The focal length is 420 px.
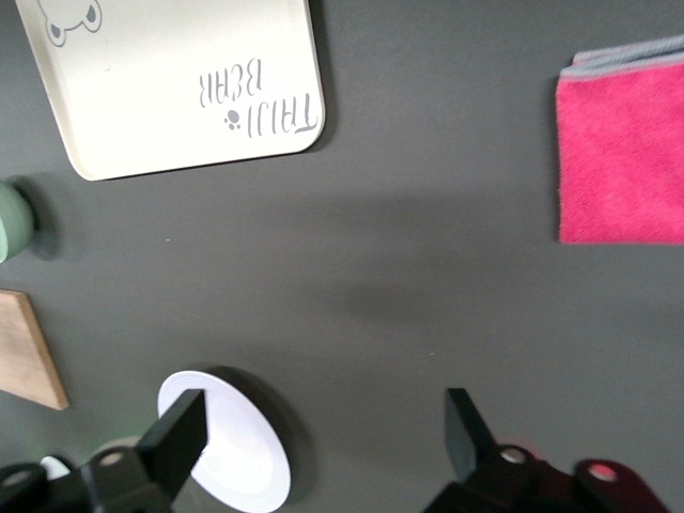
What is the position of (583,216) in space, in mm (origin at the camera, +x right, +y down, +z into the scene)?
(160, -28, 277)

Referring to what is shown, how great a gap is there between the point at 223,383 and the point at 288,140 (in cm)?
29.3

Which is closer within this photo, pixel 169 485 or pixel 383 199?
pixel 169 485

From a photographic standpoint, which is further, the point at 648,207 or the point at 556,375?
the point at 556,375

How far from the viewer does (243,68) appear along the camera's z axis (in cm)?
37.7

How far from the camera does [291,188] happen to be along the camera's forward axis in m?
0.396

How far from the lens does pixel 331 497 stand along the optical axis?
1.699 feet

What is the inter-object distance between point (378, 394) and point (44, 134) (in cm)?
55.0

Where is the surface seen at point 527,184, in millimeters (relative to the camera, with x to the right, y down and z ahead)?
(132, -54, 300)

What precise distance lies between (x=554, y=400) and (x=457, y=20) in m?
0.306

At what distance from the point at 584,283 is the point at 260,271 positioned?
30.6cm

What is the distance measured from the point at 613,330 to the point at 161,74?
0.473 metres

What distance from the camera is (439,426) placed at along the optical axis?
40.6cm

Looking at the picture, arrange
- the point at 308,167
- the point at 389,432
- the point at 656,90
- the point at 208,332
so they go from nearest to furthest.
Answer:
the point at 656,90 → the point at 308,167 → the point at 389,432 → the point at 208,332

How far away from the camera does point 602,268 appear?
0.296m

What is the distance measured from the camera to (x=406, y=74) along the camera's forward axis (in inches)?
12.36

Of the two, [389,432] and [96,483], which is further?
[389,432]

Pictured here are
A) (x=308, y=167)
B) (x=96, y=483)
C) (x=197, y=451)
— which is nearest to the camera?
(x=96, y=483)

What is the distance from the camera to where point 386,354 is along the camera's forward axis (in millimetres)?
408

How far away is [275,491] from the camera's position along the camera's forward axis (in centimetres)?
52.0

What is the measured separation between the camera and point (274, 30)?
0.351 m

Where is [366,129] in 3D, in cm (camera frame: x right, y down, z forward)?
(1.7, -10.6, 34.3)

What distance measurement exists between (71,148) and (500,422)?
579 mm
